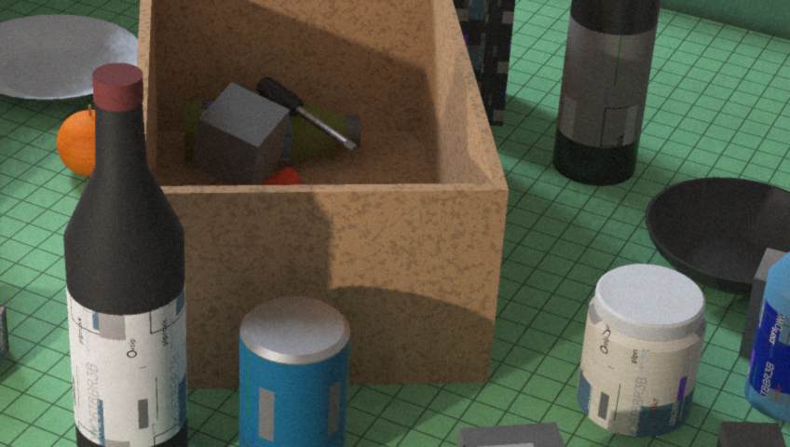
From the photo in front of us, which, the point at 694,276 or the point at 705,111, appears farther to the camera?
the point at 705,111

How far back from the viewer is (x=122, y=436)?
3.686 feet

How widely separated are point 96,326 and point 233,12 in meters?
0.489

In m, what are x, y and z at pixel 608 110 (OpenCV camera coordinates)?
(0.186, -0.098, 1.478)

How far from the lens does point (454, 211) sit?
46.76 inches

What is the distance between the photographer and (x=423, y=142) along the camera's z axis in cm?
155.9

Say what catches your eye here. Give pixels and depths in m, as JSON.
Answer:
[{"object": "jar", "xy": [642, 350], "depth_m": 1.181}, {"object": "can", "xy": [293, 374], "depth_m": 1.114}]

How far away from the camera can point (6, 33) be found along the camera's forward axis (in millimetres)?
1670

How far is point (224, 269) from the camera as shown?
3.920ft

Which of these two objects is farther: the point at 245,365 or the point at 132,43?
the point at 132,43

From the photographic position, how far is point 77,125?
145.9 cm

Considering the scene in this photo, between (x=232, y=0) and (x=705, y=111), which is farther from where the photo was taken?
(x=705, y=111)

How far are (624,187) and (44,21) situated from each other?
0.603 metres

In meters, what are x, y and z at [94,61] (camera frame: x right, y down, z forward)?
(-0.293, -0.157, 1.658)

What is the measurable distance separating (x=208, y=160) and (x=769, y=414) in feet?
1.657

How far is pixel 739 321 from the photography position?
1357mm

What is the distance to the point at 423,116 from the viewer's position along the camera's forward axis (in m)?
1.557

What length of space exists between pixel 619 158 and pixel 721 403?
0.311 metres
